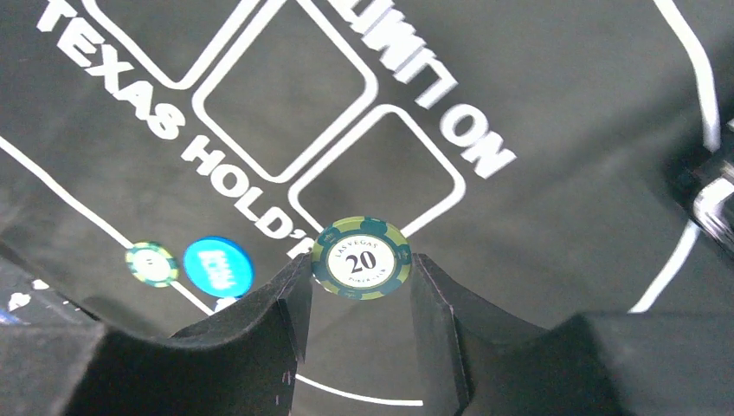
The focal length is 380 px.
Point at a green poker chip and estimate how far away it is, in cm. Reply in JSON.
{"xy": [360, 253], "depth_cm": 14.2}
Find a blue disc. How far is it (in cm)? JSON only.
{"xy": [217, 263], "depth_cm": 27.2}
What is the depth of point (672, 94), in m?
0.191
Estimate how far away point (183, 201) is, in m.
0.258
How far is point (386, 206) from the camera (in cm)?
24.0
